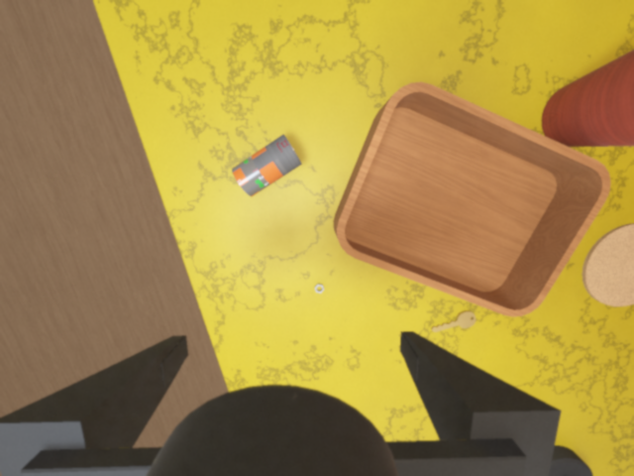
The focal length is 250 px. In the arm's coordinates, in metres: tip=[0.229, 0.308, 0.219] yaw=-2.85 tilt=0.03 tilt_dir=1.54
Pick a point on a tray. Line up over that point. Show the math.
Tray: pixel (468, 200)
Spot straight below the gripper: (305, 255)
Offset right in the picture ≈ 0.176 m
Offset up in the picture ≈ 0.059 m
Picture right, in the arm's axes = (cos(yaw), sin(yaw)) = (cos(-2.85), sin(-2.85)) = (-0.958, -0.287)
Picture up, in the arm's axes = (-sin(yaw), cos(yaw)) = (0.287, -0.958)
Move = offset right · picture right + offset up · picture up = 0.176 · (-0.958, -0.287) + 0.059 · (0.287, -0.958) = (-0.152, -0.107) m
Goal = tip + move = (0.229, 0.308) + (-0.152, -0.107) = (0.077, 0.201) m
Length of the move = √((-0.152)² + (-0.107)²) = 0.186 m
Lined up before the move (within 0.02 m)? 0.186 ≥ 0.02, so no
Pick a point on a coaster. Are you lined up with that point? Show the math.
Coaster: pixel (611, 268)
Spot straight below the gripper: (305, 255)
Offset right in the picture ≈ 0.350 m
Offset up in the picture ≈ -0.019 m
Picture right, in the arm's axes = (cos(yaw), sin(yaw)) = (cos(-2.85), sin(-2.85)) = (-0.958, -0.287)
Picture up, in the arm's axes = (-sin(yaw), cos(yaw)) = (0.287, -0.958)
Move = offset right · picture right + offset up · picture up = 0.350 · (-0.958, -0.287) + (-0.019) · (0.287, -0.958) = (-0.341, -0.082) m
Goal = tip + move = (0.229, 0.308) + (-0.341, -0.082) = (-0.112, 0.226) m
Length of the move = √((-0.341)² + (-0.082)²) = 0.351 m
Lined up (within 0.02 m)? 0.351 ≥ 0.02, so no
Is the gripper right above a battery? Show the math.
Battery: pixel (265, 166)
Spot straight below the gripper: (305, 255)
Offset right in the picture ≈ -0.034 m
Offset up in the picture ≈ 0.096 m
Picture right, in the arm's axes = (cos(yaw), sin(yaw)) = (cos(-2.85), sin(-2.85)) = (-0.958, -0.287)
Picture up, in the arm's axes = (-sin(yaw), cos(yaw)) = (0.287, -0.958)
Move = offset right · picture right + offset up · picture up = -0.034 · (-0.958, -0.287) + 0.096 · (0.287, -0.958) = (0.060, -0.082) m
Goal = tip + move = (0.229, 0.308) + (0.060, -0.082) = (0.289, 0.226) m
Length of the move = √(0.060² + (-0.082)²) = 0.102 m
Lined up (within 0.02 m)? 0.102 ≥ 0.02, so no
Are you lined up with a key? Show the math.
Key: pixel (460, 320)
Spot straight below the gripper: (305, 255)
Offset right in the picture ≈ 0.183 m
Offset up in the picture ≈ -0.083 m
Picture right, in the arm's axes = (cos(yaw), sin(yaw)) = (cos(-2.85), sin(-2.85)) = (-0.958, -0.287)
Picture up, in the arm's axes = (-sin(yaw), cos(yaw)) = (0.287, -0.958)
Move = offset right · picture right + offset up · picture up = 0.183 · (-0.958, -0.287) + (-0.083) · (0.287, -0.958) = (-0.199, 0.027) m
Goal = tip + move = (0.229, 0.308) + (-0.199, 0.027) = (0.030, 0.335) m
Length of the move = √((-0.199)² + 0.027²) = 0.201 m
Lined up (within 0.02 m)? 0.201 ≥ 0.02, so no
